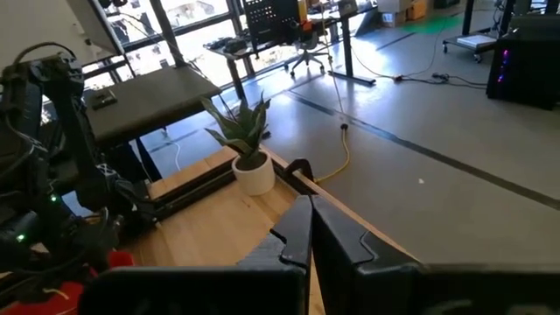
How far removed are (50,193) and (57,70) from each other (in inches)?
9.84

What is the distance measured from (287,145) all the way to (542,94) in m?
2.055

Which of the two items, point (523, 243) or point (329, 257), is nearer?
point (329, 257)

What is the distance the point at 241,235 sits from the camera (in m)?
0.606

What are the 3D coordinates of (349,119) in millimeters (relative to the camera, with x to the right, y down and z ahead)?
(603, -360, 2661)

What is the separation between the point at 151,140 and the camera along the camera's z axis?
3.028 m

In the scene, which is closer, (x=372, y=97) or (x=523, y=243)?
(x=523, y=243)

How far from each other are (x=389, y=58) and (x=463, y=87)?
125.2 cm

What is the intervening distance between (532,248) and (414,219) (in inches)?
20.40

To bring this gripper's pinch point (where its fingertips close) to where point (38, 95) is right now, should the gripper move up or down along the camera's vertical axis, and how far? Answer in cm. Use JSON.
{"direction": "up", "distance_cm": 12.6}

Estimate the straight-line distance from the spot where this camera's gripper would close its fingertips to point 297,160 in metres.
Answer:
0.608

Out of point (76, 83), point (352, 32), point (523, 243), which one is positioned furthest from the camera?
point (352, 32)

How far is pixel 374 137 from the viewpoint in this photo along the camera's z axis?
2.323m

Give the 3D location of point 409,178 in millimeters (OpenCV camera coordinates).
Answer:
(814, 138, 1863)

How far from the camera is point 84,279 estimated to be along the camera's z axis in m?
0.469

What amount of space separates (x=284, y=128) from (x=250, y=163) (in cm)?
211.3

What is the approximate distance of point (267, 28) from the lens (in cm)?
232.0

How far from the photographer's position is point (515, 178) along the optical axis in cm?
167.8

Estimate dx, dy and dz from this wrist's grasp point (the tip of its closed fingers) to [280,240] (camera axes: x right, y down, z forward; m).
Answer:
(-0.012, 0.001, -0.040)

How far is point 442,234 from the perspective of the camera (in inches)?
58.01

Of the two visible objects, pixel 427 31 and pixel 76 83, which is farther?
pixel 427 31

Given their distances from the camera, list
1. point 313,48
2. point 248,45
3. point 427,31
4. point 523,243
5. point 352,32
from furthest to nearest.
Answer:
1. point 352,32
2. point 427,31
3. point 313,48
4. point 248,45
5. point 523,243

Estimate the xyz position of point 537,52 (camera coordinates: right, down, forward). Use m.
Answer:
(1.914, -0.797, 2.135)

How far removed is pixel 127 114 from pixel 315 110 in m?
2.192

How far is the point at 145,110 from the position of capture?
0.935m

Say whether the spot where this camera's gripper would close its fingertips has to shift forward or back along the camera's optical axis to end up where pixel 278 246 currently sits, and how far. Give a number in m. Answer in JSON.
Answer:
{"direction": "back", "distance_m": 0.043}

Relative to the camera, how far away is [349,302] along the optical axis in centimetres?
6.2
